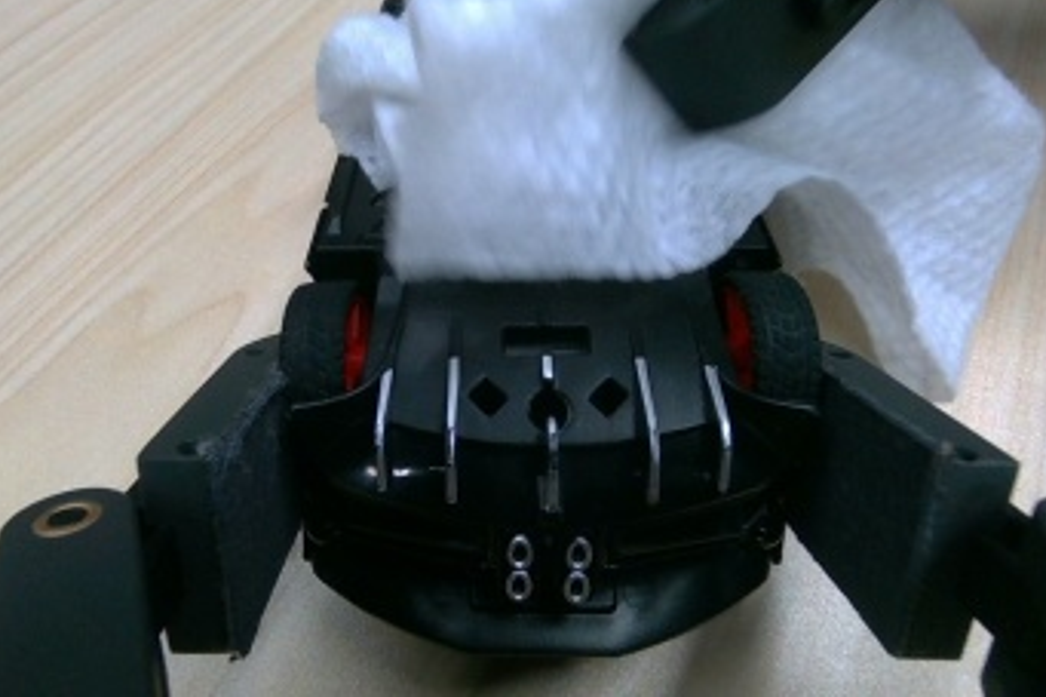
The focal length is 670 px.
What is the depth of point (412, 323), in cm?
7.9
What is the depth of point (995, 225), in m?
0.10
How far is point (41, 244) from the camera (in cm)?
16.0
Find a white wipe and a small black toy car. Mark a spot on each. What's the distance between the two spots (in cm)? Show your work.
White wipe: at (565, 161), depth ~ 9.1 cm
Small black toy car: at (541, 422), depth ~ 7.2 cm
Gap across the image ~ 3.3 cm
Depth gap = 9.1 - 7.2 = 1.9 cm
Distance = sqrt(gap across the image**2 + depth gap**2) = sqrt(3.3**2 + 1.9**2) = 3.8 cm
